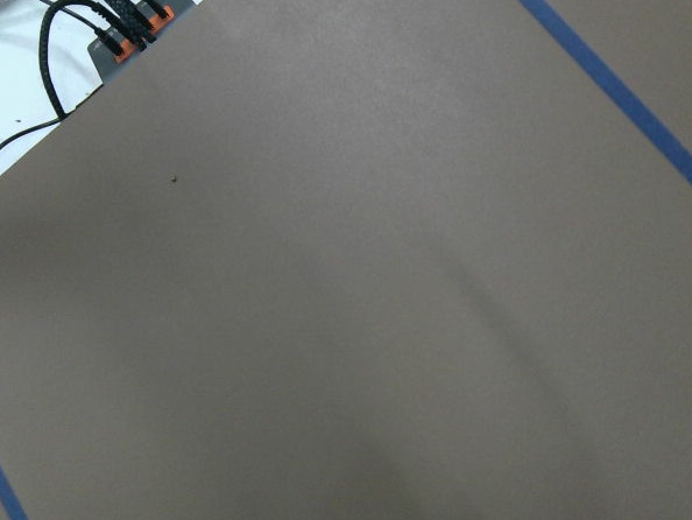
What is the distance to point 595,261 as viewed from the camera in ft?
0.867

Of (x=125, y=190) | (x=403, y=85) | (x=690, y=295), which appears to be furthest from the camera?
(x=125, y=190)

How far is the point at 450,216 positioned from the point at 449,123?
51 mm

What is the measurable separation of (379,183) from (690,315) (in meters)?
0.163

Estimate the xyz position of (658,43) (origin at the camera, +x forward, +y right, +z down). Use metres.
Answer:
(0.270, 0.158, -0.109)

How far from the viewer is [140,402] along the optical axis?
29.5 cm

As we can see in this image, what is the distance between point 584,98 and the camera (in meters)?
0.274

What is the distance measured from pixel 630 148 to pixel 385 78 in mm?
131

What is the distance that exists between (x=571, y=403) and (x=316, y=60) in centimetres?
22.5

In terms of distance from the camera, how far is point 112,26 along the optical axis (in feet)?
1.162

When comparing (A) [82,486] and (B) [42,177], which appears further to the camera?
(B) [42,177]

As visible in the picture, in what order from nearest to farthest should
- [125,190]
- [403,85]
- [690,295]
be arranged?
[690,295]
[403,85]
[125,190]

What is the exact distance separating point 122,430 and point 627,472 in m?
0.256

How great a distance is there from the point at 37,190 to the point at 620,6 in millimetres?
343

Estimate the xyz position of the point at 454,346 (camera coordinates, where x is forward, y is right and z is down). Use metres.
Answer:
(0.271, 0.055, 0.044)

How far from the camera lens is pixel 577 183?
27.0cm

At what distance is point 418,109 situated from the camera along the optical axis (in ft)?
0.949

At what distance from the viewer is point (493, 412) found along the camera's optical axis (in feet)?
0.865

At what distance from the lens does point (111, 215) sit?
12.35 inches

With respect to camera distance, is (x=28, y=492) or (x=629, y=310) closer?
(x=629, y=310)

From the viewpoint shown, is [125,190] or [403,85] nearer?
[403,85]

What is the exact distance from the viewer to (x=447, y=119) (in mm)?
286

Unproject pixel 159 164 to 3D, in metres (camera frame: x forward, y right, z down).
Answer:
(0.312, -0.109, -0.055)
